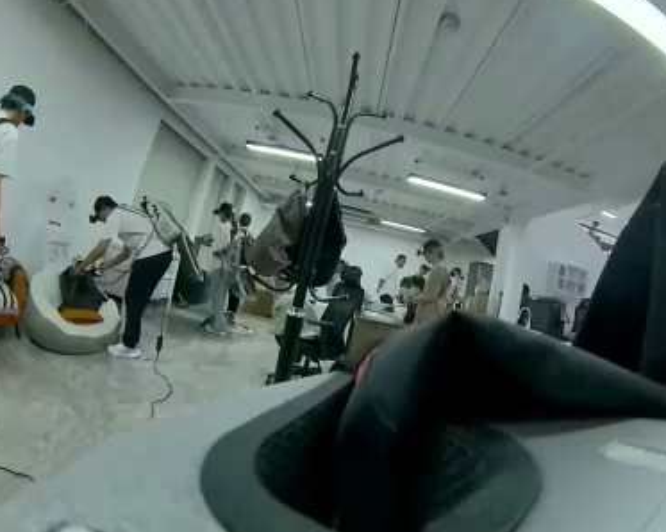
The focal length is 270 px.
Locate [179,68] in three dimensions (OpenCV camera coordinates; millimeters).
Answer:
(-1835, -2226, 2455)

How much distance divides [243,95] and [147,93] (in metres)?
1.260

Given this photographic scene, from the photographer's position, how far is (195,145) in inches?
149.20

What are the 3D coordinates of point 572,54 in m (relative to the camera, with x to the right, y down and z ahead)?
(1.667, -1.476, 1.131)

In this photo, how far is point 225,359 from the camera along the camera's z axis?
258.6 cm

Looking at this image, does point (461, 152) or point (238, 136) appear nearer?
point (461, 152)

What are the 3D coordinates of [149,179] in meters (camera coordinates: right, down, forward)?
(-2.514, -1.121, 3.208)

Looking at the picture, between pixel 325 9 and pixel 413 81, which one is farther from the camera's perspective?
pixel 413 81

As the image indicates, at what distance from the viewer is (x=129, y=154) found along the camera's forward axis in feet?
8.824

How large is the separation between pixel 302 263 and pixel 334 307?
186.1 centimetres

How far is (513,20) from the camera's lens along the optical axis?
3.626ft

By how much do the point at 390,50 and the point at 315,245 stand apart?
2.027m

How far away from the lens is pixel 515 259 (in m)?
3.913

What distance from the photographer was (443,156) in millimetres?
3253

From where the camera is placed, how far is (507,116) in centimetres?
208.5

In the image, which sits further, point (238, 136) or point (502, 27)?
point (238, 136)

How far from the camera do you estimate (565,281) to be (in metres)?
3.824

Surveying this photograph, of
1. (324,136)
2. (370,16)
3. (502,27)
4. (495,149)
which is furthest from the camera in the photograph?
(324,136)

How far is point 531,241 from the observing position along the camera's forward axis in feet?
12.782

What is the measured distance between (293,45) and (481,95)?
1754mm

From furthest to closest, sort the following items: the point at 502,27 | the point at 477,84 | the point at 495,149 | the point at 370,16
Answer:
the point at 495,149, the point at 477,84, the point at 370,16, the point at 502,27

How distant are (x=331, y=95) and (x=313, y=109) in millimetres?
259

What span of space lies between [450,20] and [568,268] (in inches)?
182.27
